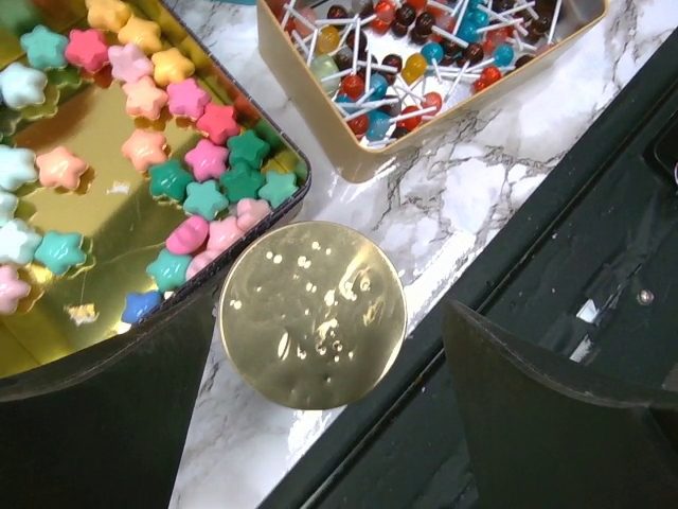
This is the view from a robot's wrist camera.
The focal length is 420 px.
(1) Along the direction of approach, how far does the rectangular tin at (308,106) lie ahead of the tips in centimeters? Round it.
Solution: 14 cm
(2) Distance of the round gold disc at (313,315) from the gripper fingertips in centimeters? Round it.
Solution: 3 cm
(3) Compared with the jaws, is the rectangular tin at (308,106) on the left or the right?
Solution: left
